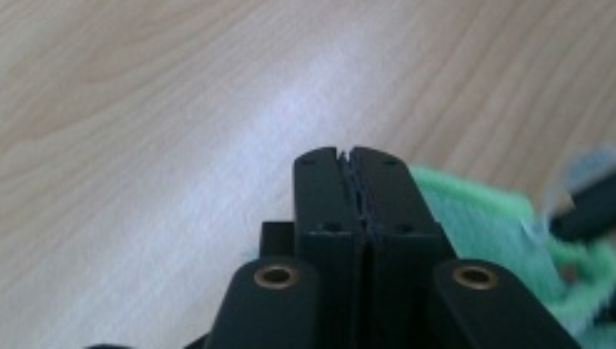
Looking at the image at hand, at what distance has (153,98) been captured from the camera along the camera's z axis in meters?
0.200

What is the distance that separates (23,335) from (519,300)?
15.2 cm

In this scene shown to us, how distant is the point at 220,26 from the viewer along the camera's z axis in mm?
215

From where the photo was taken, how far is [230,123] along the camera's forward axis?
7.85 inches

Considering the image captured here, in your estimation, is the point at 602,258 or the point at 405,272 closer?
the point at 405,272

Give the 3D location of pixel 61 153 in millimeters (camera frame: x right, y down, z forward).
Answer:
(-85, -7, 188)

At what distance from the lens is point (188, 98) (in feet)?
0.660

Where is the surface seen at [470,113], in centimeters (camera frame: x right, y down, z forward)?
(6.3, -2.4, 21.3)

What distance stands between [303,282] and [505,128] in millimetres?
160

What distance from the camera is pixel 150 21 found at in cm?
21.2

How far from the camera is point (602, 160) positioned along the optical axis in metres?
0.212

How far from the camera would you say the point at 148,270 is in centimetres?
17.6

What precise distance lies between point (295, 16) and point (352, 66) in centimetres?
3.2

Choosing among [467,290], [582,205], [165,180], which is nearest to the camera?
[467,290]

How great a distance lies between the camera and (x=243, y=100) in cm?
20.4

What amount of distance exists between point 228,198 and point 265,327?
0.124m

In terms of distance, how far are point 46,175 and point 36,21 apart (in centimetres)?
6.4

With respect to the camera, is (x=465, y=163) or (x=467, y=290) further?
(x=465, y=163)

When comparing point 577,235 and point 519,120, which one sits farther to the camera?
point 519,120

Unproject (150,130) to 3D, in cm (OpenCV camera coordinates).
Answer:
(-5.6, -1.5, 19.5)

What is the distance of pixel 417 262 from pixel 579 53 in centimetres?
18.5

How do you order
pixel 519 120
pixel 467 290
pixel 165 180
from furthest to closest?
pixel 519 120 → pixel 165 180 → pixel 467 290

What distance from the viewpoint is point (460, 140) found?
0.208 meters
